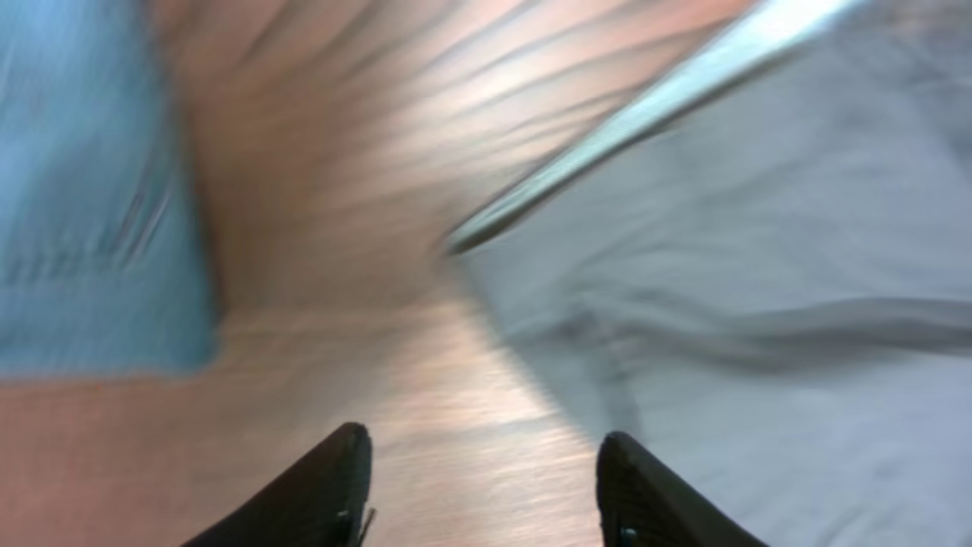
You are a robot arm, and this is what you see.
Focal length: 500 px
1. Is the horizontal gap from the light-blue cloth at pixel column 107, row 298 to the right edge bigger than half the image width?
yes
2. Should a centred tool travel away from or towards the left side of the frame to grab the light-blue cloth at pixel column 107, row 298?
towards
